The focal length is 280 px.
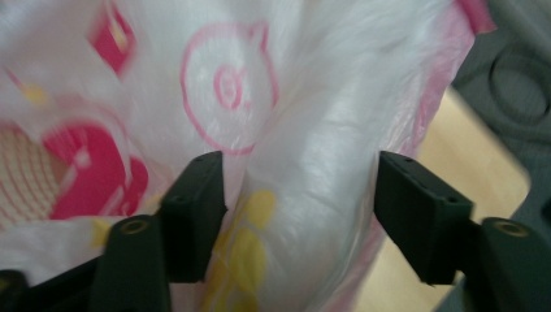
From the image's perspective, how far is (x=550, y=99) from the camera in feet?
3.921

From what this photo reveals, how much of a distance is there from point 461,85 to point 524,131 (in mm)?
325

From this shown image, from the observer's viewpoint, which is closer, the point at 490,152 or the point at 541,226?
the point at 490,152

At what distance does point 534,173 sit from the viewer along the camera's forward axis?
1.129 meters

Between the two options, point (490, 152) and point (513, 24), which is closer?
point (490, 152)

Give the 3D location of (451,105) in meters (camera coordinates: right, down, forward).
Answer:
(0.251, -0.071, 0.399)

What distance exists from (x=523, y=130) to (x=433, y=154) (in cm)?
111.7

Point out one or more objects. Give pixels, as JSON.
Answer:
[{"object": "bag", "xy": [325, 98]}]

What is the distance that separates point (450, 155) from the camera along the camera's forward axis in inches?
15.20

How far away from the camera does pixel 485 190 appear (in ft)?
1.262

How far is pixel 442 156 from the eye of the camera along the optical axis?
1.260ft

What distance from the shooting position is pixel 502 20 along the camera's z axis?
1.228 meters

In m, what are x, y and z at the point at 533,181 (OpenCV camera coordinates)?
(1.035, 0.103, 1.124)

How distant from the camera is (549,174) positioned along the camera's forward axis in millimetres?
1137

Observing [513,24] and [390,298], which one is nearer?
[390,298]

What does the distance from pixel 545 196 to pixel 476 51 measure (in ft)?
2.130

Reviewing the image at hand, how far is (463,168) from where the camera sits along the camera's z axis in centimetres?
38.6

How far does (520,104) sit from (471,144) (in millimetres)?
1097
